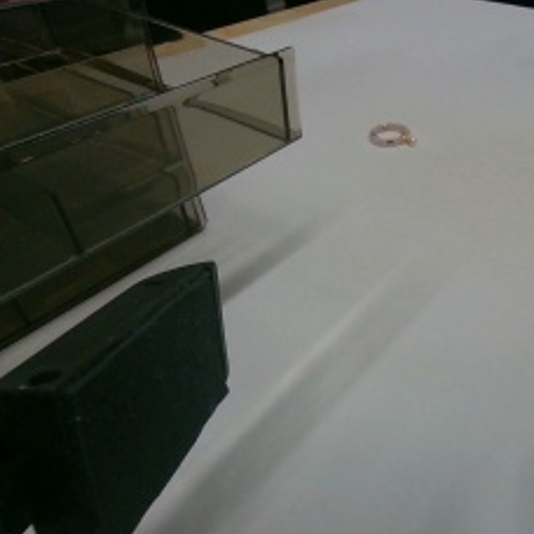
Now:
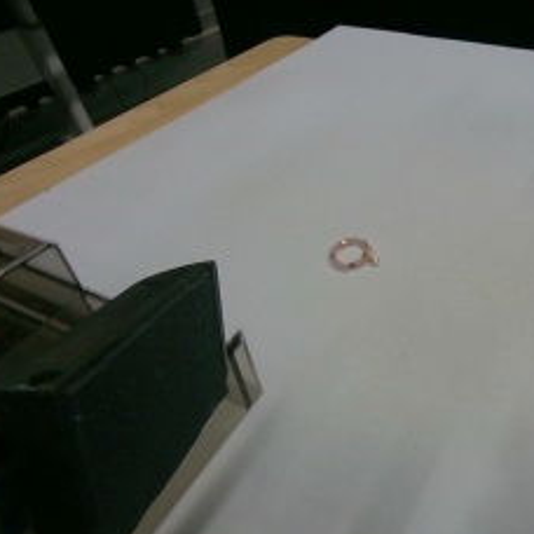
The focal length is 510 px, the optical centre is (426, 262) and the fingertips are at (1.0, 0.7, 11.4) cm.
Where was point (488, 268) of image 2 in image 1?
[518, 158]
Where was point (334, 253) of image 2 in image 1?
[375, 132]
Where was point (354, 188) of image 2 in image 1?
[400, 92]
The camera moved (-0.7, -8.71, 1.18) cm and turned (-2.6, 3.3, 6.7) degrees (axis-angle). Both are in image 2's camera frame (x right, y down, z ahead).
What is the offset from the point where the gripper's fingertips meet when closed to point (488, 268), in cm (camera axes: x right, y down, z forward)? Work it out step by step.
In image 1: (518, 158)
Lens distortion: small
Corrected for the turn = (518, 158) rotated by (2.6, -3.3, -6.7) degrees = (475, 126)
Disparity in y = 126 - 268 = -142 px
Pixels from centre = 126 - 262 = -136 px
Depth = (focal length * move down - pixels from centre * move ahead) / disparity = (510 * (-8.71) - (-136) * 1.18) / (-142) = (-4442.1 - (-160.48)) / (-142) = -4281.62 / (-142) = 30.2 cm
Right of the camera = (x - centre x) * depth / focal length = (488 - 426) * 30.2 / 510 = 3.7 cm
Down from the camera = (y - centre y) * depth / focal length = (268 - 262) * 30.2 / 510 = 0.4 cm
From the fingertips = (right, down, depth) - fingertips = (3.7, 0.4, 30.2) - (1.0, 0.7, 11.4) = (2.7, -0.3, 18.8) cm
Between the fingers? no
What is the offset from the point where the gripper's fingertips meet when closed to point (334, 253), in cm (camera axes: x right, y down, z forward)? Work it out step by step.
In image 1: (375, 132)
Lens distortion: small
Corrected for the turn = (375, 132) rotated by (2.6, -3.3, -6.7) degrees = (328, 115)
Disparity in y = 115 - 253 = -138 px
Pixels from centre = 115 - 262 = -147 px
Depth = (focal length * move down - pixels from centre * move ahead) / disparity = (510 * (-8.71) - (-147) * 1.18) / (-138) = (-4442.1 - (-173.46)) / (-138) = -4268.64 / (-138) = 30.9 cm
Right of the camera = (x - centre x) * depth / focal length = (334 - 426) * 30.9 / 510 = -5.6 cm
Down from the camera = (y - centre y) * depth / focal length = (253 - 262) * 30.9 / 510 = -0.5 cm
From the fingertips = (right, down, depth) - fingertips = (-5.6, -0.5, 30.9) - (1.0, 0.7, 11.4) = (-6.6, -1.2, 19.5) cm
Between the fingers? no
